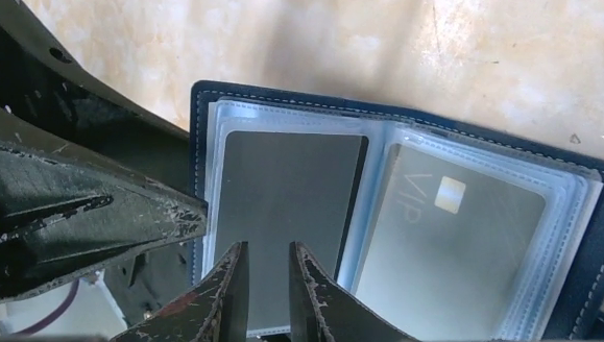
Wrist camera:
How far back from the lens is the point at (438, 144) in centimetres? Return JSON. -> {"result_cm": 15.9}
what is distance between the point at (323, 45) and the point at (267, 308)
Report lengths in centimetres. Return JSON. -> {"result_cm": 11.3}
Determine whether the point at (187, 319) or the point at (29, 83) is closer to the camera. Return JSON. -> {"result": "point at (187, 319)"}
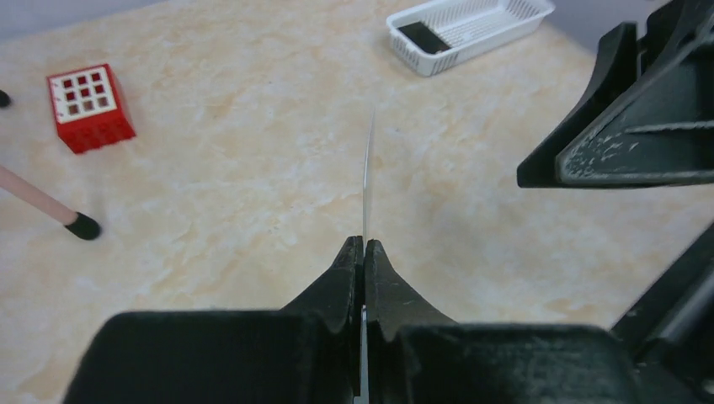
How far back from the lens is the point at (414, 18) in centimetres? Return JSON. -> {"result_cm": 53.6}
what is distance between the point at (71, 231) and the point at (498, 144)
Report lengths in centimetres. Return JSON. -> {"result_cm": 46.5}
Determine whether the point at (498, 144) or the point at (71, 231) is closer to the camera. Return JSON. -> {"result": "point at (71, 231)"}
